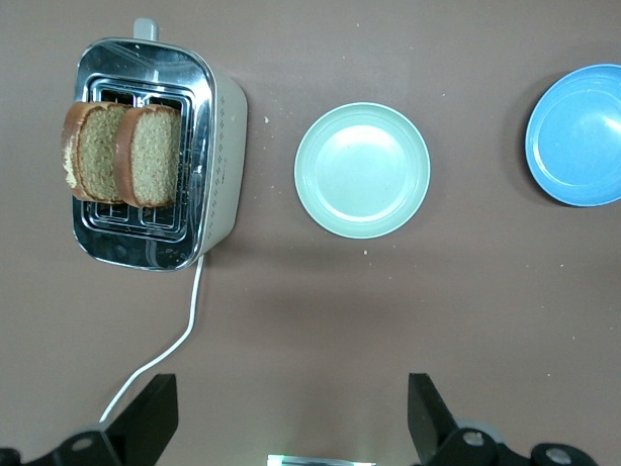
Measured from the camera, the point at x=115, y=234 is 44.7 centimeters away.
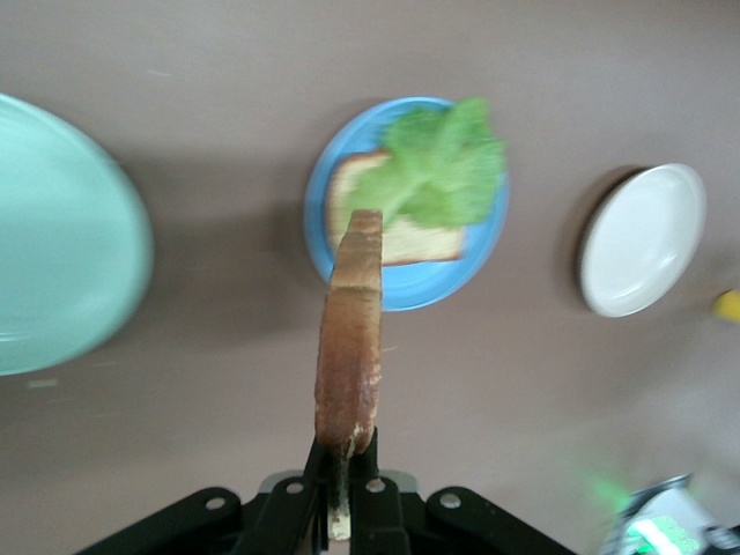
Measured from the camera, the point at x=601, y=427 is 73.7 centimeters away.
